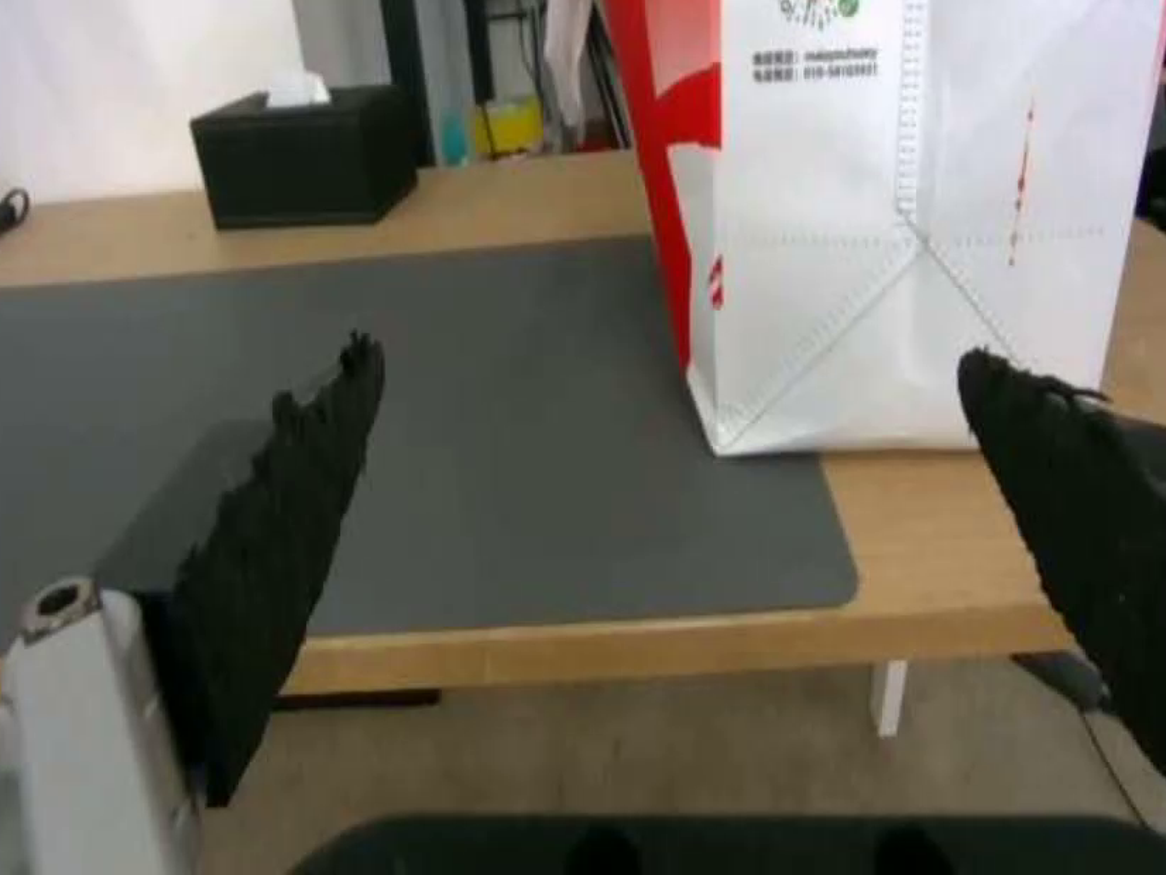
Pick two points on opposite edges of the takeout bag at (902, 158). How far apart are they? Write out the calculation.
True size: about 25.5 cm
Edges: (638, 158), (1141, 158)
Size in the image = 1141 - 638 = 503 px
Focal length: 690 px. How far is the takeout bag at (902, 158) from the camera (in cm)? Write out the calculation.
Distance = focal length * true size / size in the image = 690 * 25.5 / 503 = 35.0 cm
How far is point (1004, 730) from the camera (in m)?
1.203
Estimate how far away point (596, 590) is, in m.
0.350
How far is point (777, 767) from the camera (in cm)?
117.6
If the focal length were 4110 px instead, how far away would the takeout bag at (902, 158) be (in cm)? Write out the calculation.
Distance = focal length * true size / size in the image = 4110 * 25.5 / 503 = 208.4 cm
